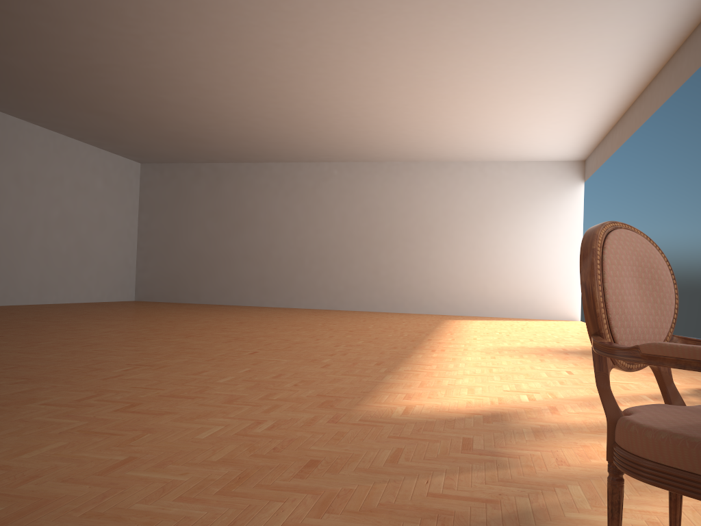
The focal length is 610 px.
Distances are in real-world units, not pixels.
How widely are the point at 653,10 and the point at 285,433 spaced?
6.75m

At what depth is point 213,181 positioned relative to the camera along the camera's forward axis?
17.2 m

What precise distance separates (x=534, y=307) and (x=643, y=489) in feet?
44.3

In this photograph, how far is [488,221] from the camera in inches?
614

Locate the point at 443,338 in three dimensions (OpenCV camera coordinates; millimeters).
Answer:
(1305, 961, 8543)

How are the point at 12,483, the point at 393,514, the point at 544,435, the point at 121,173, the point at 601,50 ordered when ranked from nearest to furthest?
the point at 393,514, the point at 12,483, the point at 544,435, the point at 601,50, the point at 121,173

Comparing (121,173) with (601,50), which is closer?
(601,50)

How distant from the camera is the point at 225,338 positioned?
7.42 meters

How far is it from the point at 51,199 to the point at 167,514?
14.0 metres

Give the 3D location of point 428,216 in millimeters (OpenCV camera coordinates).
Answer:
(2037, -1423, 15916)

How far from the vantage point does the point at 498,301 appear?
15.5 metres

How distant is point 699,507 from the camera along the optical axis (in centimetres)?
209

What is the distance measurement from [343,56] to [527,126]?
499 centimetres

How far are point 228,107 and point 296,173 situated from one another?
5218mm

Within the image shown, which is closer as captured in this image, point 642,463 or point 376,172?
point 642,463

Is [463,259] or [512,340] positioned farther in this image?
[463,259]

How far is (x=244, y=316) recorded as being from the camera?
470 inches

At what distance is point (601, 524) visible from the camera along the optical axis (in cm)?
191

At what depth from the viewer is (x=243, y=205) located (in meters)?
17.0

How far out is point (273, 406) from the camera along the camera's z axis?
352 centimetres

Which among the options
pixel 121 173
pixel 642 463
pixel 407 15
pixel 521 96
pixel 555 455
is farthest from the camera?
pixel 121 173

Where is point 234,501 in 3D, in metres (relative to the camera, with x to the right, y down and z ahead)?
(-0.38, 0.76, 1.99)

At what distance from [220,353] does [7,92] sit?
8.29 m
